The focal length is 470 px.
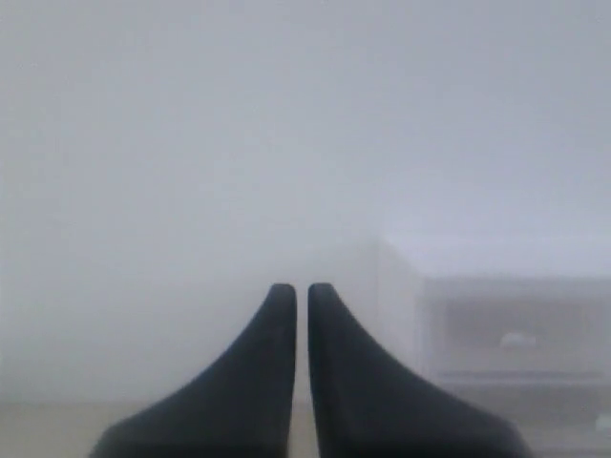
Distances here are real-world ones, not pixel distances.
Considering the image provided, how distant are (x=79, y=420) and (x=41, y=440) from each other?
0.188ft

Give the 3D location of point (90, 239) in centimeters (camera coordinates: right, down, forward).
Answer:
(-31.1, 4.5, 69.0)

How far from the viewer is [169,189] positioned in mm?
677

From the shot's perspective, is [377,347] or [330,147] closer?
[377,347]

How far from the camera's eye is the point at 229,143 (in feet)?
2.18

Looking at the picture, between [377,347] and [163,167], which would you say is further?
[163,167]

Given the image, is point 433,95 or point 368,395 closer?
point 368,395

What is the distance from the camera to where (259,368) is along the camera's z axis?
75mm

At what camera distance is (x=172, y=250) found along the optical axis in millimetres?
690

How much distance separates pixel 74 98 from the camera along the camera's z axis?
661 millimetres

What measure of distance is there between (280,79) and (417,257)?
30.8cm

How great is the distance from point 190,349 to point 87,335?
0.508ft

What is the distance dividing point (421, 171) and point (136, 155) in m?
0.41

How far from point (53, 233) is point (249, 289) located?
0.969 ft

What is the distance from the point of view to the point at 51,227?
2.256 feet

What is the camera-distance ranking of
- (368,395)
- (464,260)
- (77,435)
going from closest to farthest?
1. (368,395)
2. (464,260)
3. (77,435)

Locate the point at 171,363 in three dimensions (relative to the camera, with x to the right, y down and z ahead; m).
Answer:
(-0.198, 0.232, 0.708)

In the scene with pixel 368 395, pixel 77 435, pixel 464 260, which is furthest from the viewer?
pixel 77 435

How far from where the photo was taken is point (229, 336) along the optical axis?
2.305ft

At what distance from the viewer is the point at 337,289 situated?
27.14 inches

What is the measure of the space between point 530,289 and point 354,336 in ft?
1.28

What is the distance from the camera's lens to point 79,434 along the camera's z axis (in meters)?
0.64

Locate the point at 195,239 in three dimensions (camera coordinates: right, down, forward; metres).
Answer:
(-0.159, 0.047, 0.687)
